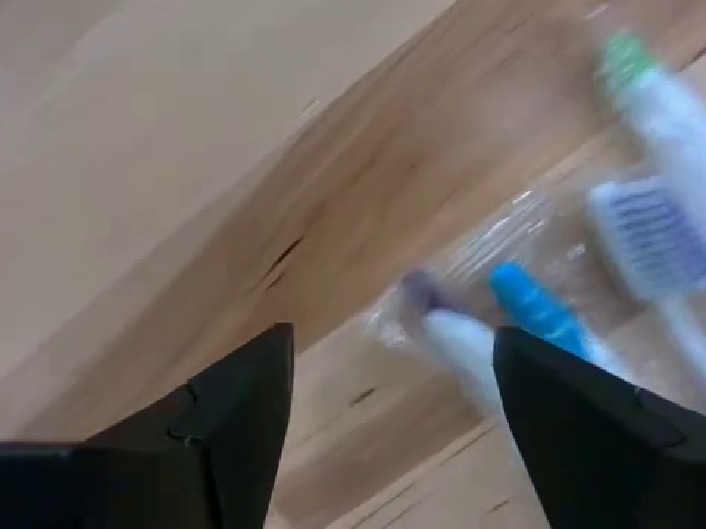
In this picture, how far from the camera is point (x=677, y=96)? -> 113 millimetres
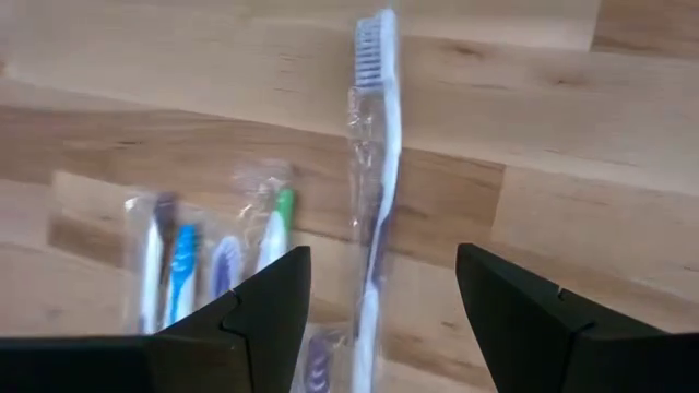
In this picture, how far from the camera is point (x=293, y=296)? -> 83 millimetres
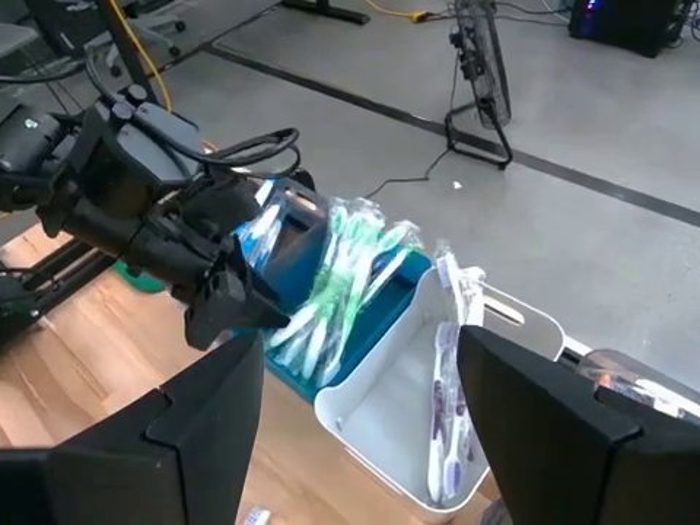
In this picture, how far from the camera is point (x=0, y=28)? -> 893 millimetres
